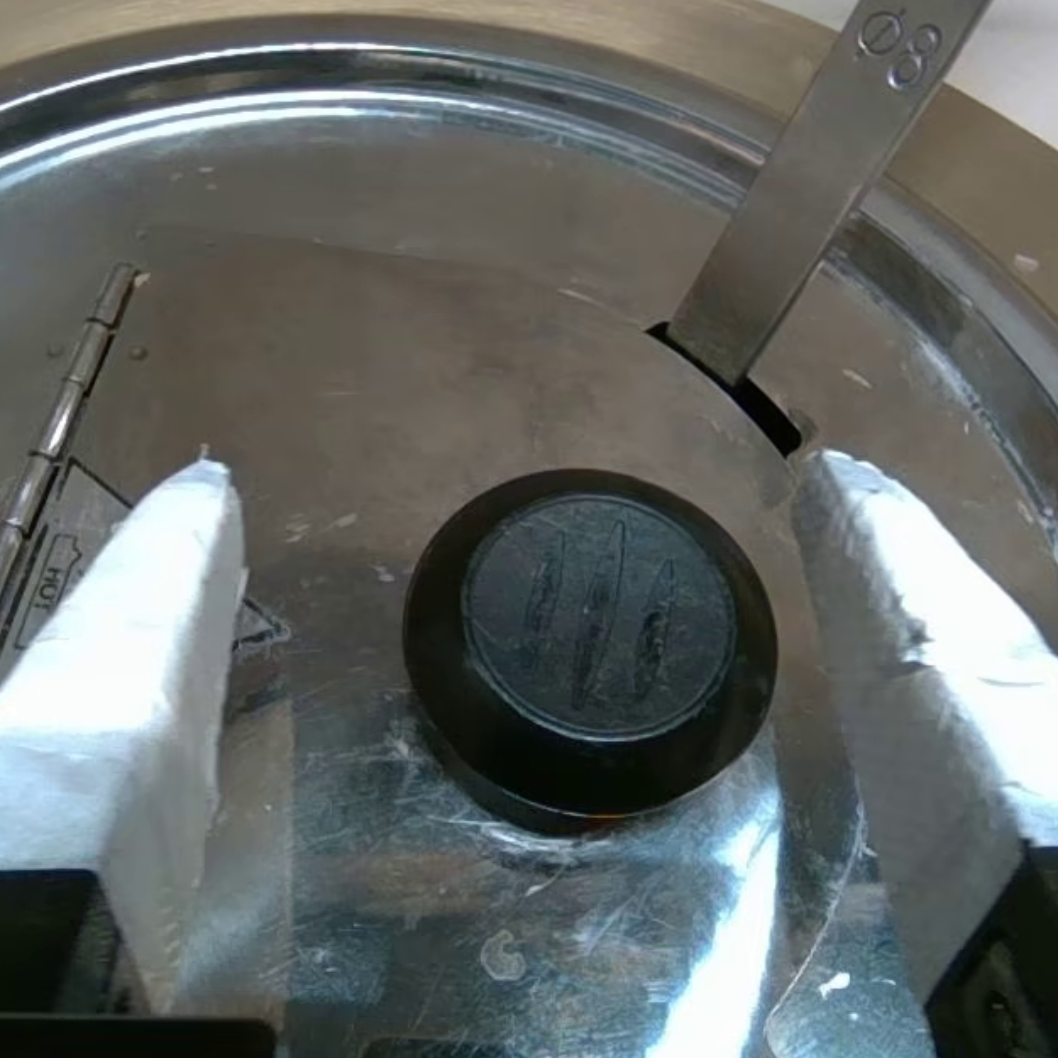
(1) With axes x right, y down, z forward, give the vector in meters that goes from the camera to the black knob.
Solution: [0.018, 0.007, 0.121]
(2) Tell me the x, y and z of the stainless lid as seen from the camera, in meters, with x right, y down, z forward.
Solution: [-0.002, -0.072, 0.189]
